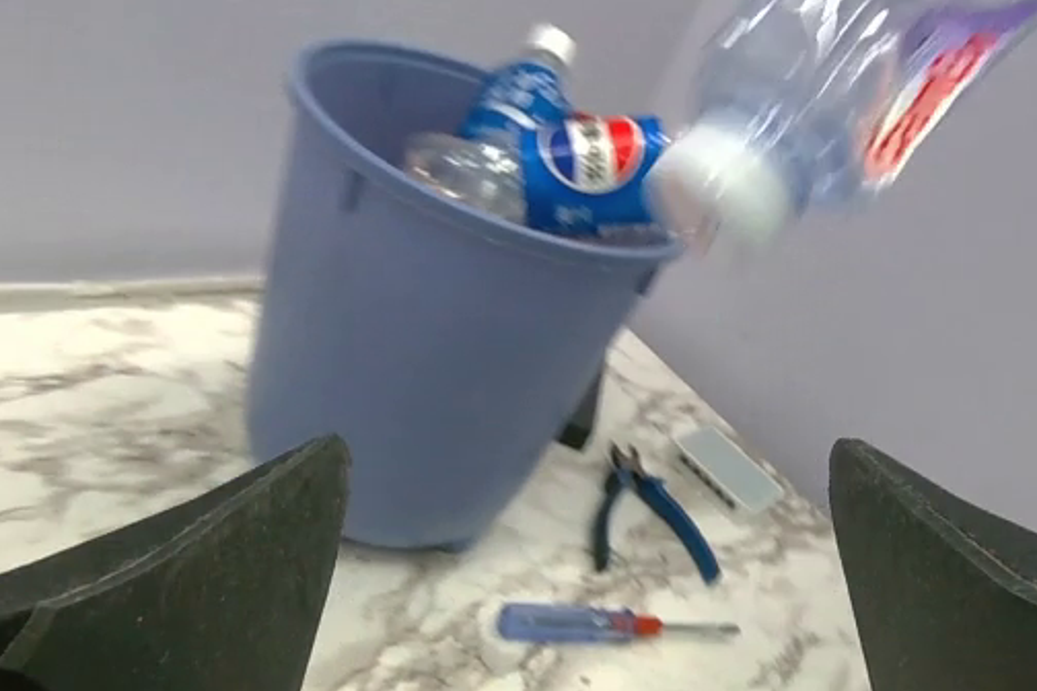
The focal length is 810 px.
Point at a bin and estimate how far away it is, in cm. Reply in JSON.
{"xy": [437, 334], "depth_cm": 41.6}
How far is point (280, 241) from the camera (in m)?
0.448
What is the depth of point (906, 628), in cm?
11.0
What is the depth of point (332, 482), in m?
0.142
